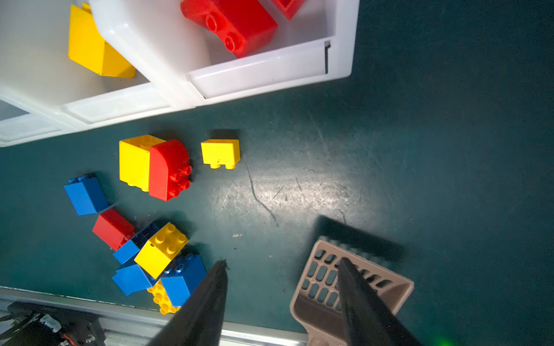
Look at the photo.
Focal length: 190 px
<question>In the camera image, with column numbers increasing rightward, does the square red plastic brick @ 114,229 have a larger or smaller column number than the gripper?
1: smaller
2: larger</question>
<answer>1</answer>
<question>If I'm facing the camera, should I look to my left or right of the brown slotted plastic scoop @ 316,302 to find the small yellow brick @ 168,242?
1: left
2: right</question>
<answer>2</answer>
<question>In a Ken Burns effect going from the small yellow brick @ 168,242 to the brown slotted plastic scoop @ 316,302, does the view drift right or left?
1: right
2: left</question>
<answer>1</answer>
